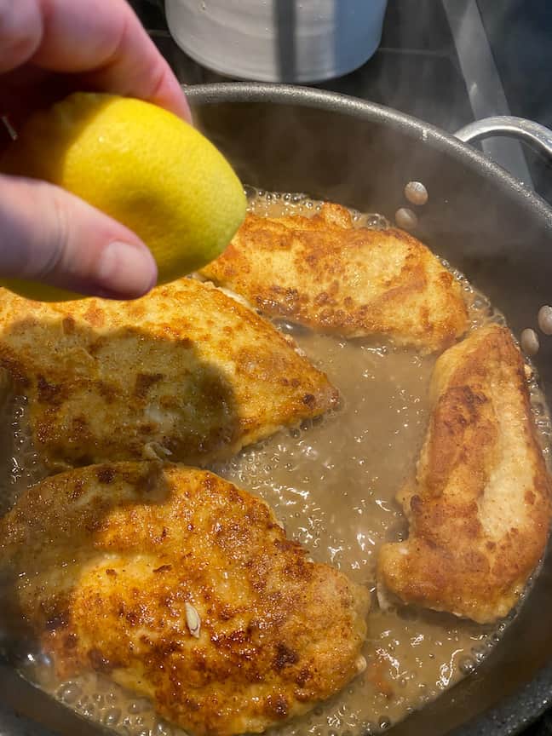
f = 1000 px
By my estimate, the browned chicken cutlet at pixel (344, 278) is 50.8 centimeters from the camera.
Of the spot at (474, 439) and the spot at (304, 111), nearest the camera position is the spot at (474, 439).
The distance between the lens and the spot at (358, 15) is 55.9 centimeters.
